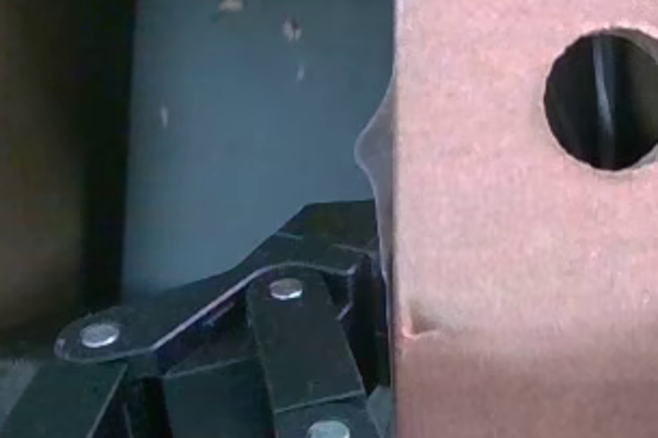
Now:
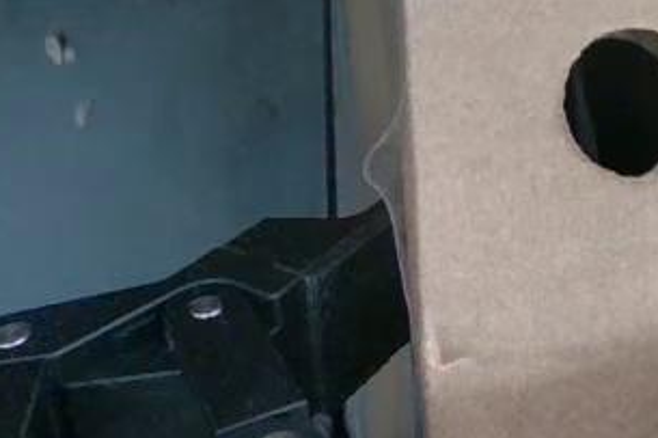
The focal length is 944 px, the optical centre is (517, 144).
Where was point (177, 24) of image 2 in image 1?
[365, 18]
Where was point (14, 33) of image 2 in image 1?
[266, 19]
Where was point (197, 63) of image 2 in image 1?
[375, 44]
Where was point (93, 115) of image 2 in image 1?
[309, 73]
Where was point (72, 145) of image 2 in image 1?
[295, 91]
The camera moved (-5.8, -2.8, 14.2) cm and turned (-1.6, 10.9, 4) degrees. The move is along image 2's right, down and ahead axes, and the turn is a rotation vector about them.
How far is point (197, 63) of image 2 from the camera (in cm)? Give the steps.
Same point in image 1: (375, 44)
Lens distortion: small
With the camera's turn undone = (375, 44) rotated by (1.6, -10.9, -4) degrees = (175, 29)
Parallax in y = 29 - 63 = -34 px
Pixels from centre = 29 - 144 = -115 px
Depth = (focal length * move down - pixels from centre * move ahead) / parallax = (944 * (-2.8) - (-115) * 14.2) / (-34) = (-2643.2 - (-1633)) / (-34) = -1010.2 / (-34) = 29.7 cm
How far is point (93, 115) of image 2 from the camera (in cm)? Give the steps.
Same point in image 1: (309, 73)
Lens distortion: small
With the camera's turn undone = (309, 73) rotated by (1.6, -10.9, -4) degrees = (103, 63)
Parallax in y = 63 - 115 = -52 px
Pixels from centre = 63 - 144 = -81 px
Depth = (focal length * move down - pixels from centre * move ahead) / parallax = (944 * (-2.8) - (-81) * 14.2) / (-52) = (-2643.2 - (-1150.2)) / (-52) = -1493 / (-52) = 28.7 cm
